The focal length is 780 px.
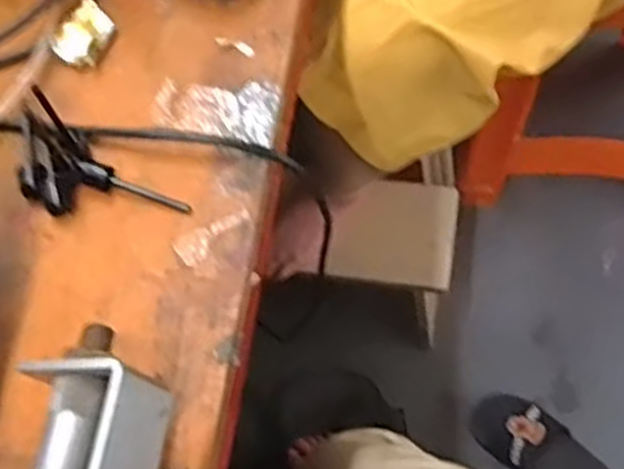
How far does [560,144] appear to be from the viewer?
43.05 inches

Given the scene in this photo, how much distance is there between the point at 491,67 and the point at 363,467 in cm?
32.5

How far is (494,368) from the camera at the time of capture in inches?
43.11

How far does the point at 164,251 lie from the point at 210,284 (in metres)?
0.034

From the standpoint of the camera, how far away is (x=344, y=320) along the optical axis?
1.112 m

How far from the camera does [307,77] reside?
23.72 inches

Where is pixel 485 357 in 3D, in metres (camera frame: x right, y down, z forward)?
(0.250, 0.177, 1.104)

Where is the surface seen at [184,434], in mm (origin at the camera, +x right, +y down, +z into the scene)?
(-61, 98, 384)

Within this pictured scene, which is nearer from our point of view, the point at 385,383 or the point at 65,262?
the point at 65,262

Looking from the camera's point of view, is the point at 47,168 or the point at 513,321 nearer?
the point at 47,168

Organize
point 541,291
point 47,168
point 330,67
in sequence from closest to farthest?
point 47,168
point 330,67
point 541,291

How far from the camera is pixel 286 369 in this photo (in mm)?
1089

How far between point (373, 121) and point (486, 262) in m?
0.584

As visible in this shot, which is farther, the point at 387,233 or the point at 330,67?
the point at 387,233

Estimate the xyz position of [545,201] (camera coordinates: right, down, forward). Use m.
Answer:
(0.359, -0.051, 1.180)

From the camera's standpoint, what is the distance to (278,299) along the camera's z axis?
110.1 centimetres

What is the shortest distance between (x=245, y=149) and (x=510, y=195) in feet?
2.716

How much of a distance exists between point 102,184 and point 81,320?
79 millimetres

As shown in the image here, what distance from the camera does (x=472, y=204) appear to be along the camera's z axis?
1.199 metres

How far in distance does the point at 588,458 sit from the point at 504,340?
19.7 centimetres

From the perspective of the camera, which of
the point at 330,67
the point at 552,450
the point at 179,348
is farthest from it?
the point at 552,450

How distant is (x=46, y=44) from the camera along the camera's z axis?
0.491 m

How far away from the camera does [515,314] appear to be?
1122 mm
